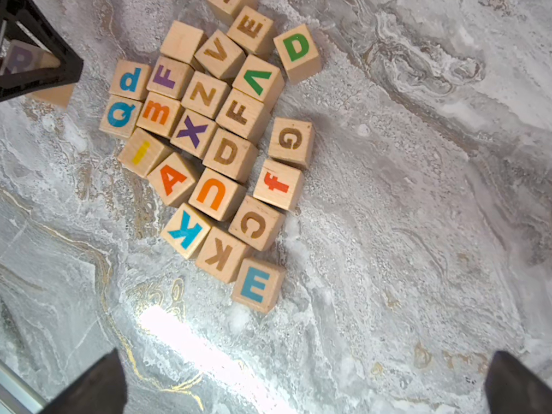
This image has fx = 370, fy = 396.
- What's the distance from my viewpoint to the letter block located at (261, 276)? Use a full sentence.
- The estimated depth of the letter block located at (261, 276) from the camera is 26.6 cm.
- With respect to the gripper, is the letter block located at (261, 276) located on the left or on the right? Use a full sentence.
- The letter block located at (261, 276) is positioned to the gripper's left.
